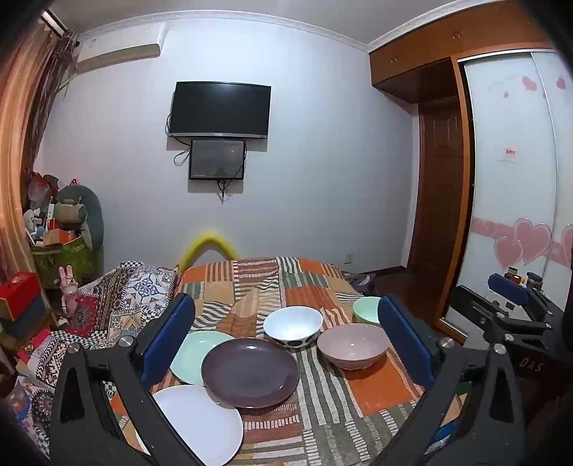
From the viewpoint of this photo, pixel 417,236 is 7 ft away.
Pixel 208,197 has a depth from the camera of 5 ft.
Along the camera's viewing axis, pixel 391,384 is 1 ft out.
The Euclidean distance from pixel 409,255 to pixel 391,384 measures 8 ft.
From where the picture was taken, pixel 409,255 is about 8 ft away.
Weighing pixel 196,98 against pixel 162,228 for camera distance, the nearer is pixel 196,98.
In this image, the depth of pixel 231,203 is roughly 5 ft.
